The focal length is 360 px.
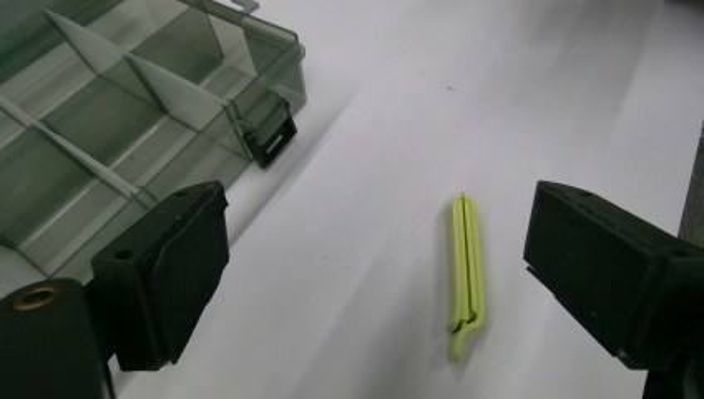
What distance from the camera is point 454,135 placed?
0.19 metres

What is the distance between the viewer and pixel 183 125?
0.638 feet

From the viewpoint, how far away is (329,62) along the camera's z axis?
21.6 centimetres

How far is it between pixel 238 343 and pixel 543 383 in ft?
0.38

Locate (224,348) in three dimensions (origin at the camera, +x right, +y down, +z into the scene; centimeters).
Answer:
(-4.9, 5.8, 13.9)

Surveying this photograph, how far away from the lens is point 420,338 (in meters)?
0.14

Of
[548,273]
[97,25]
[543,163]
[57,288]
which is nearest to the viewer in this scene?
[57,288]

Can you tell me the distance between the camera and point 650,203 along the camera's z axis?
16.3 cm

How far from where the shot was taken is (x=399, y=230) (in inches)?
6.35

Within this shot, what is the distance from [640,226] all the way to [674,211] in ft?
0.41

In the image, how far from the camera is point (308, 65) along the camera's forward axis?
0.21 m

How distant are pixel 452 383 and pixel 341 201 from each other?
0.09m

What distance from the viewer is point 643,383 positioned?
0.419ft

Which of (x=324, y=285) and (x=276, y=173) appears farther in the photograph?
(x=276, y=173)

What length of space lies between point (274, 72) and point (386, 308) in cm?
11.2

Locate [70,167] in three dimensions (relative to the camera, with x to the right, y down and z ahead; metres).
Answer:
(-0.131, -0.015, 0.166)

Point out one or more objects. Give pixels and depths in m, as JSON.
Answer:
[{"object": "yellow-green clip", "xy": [467, 270], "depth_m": 0.140}]

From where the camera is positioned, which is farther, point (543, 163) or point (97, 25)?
point (97, 25)
